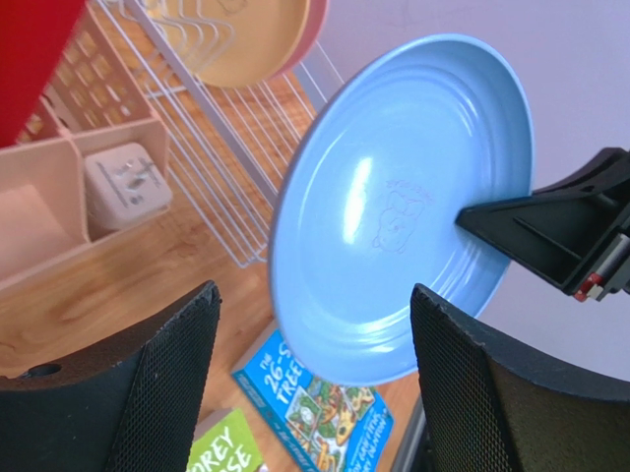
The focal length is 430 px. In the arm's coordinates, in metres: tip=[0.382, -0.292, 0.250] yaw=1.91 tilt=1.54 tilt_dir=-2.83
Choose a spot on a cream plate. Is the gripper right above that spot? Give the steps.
Cream plate: at (224, 40)
Spot straight below the gripper: (56, 414)
Error right in the picture ≈ 0.010 m
Error up in the picture ≈ 0.401 m
Picture right, in the arm's axes = (cos(yaw), sin(yaw)) = (cos(1.91), sin(1.91)) = (-0.333, 0.943)
Picture up, in the arm's axes = (-sin(yaw), cos(yaw)) = (-0.943, -0.333)
Move = error right · picture right + error up · picture up = 0.010 · (-0.333, 0.943) + 0.401 · (-0.943, -0.333) = (-0.381, -0.124) m
Goal = tip + move = (0.382, -0.292) + (-0.381, -0.124) = (0.001, -0.416) m
Length of the move = √((-0.381)² + (-0.124)²) = 0.401 m
Lined up (within 0.02 m)? 0.401 ≥ 0.02, so no
